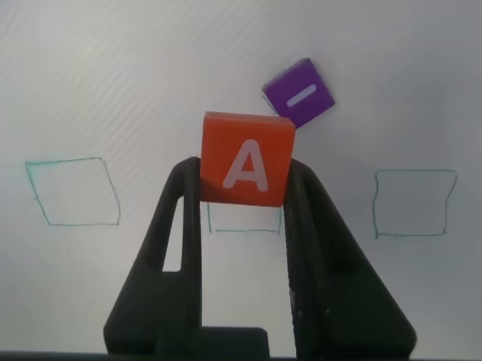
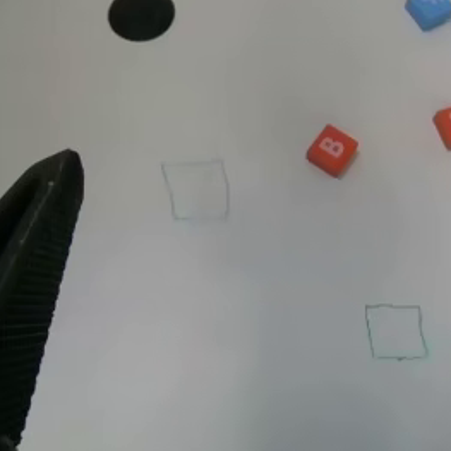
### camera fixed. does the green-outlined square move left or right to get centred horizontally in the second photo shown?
Left.

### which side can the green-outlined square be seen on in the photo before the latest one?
Left.

